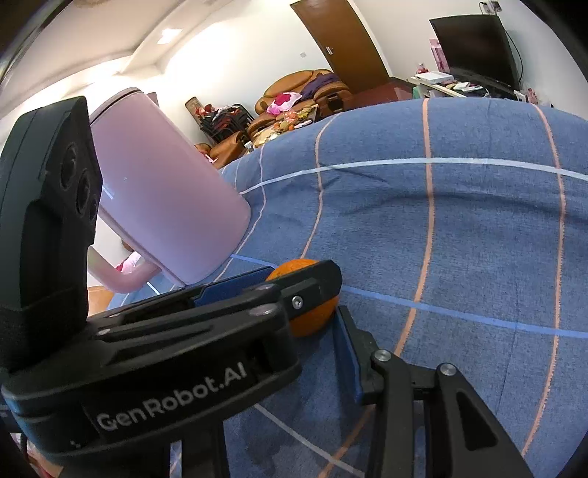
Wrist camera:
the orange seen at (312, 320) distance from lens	4.4 inches
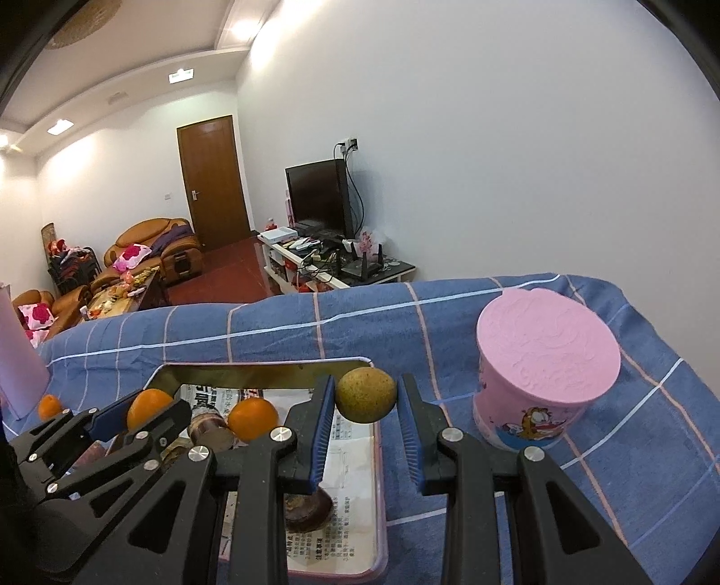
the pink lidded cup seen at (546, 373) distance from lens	4.8 inches
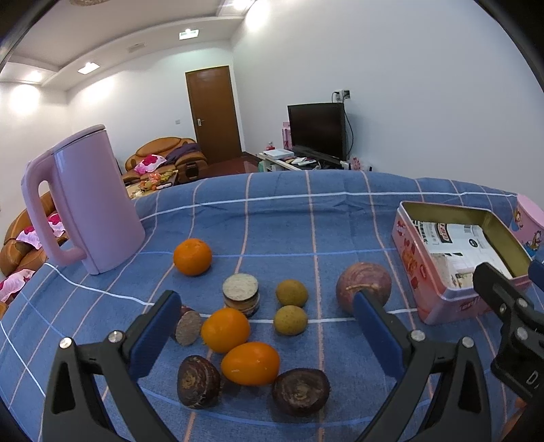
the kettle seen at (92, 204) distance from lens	8.6 inches
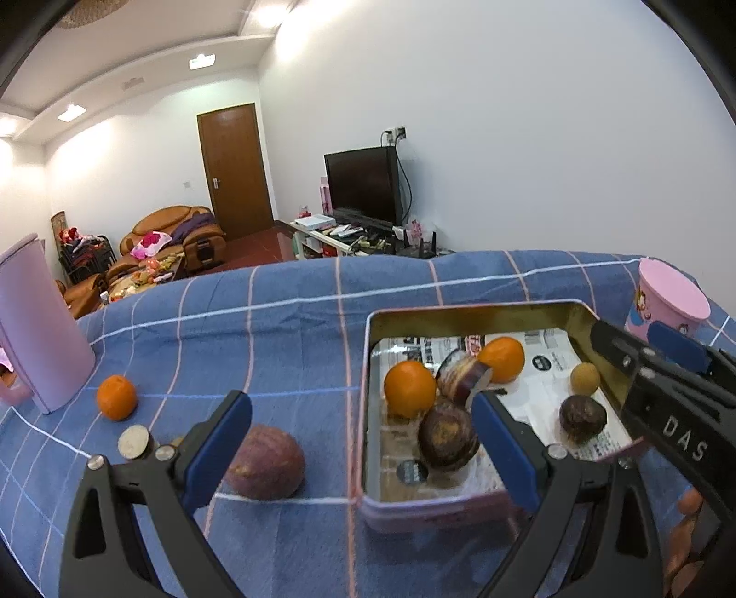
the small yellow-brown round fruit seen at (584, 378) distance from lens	6.3 inches
